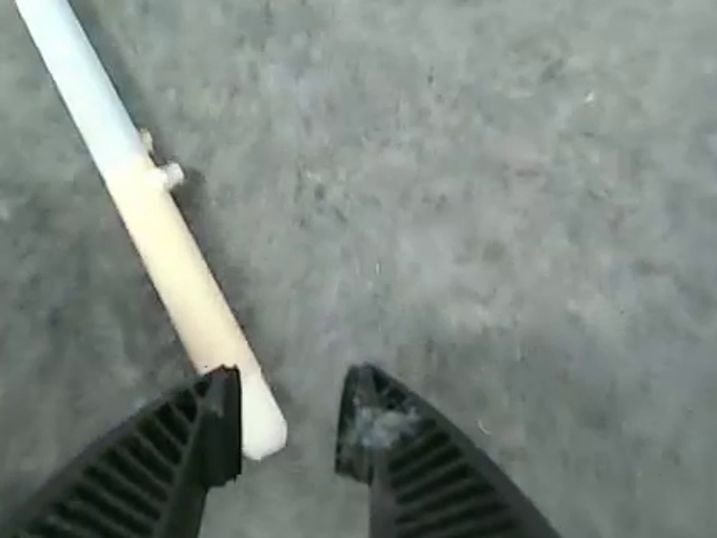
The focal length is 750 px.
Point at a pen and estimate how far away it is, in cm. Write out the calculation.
Pixel: (129, 186)
Edge pixels: (118, 210), (182, 179)
Size in pixels = √((182 - 118)² + (210 - 179)²) = 71 px
Actual size ≈ 1.7 cm
Distance = focal length × actual size / size in pixels = 750 × 1.7 / 71 = 18.0 cm
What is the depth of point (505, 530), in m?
0.092
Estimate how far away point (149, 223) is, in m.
0.168
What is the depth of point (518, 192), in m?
0.170
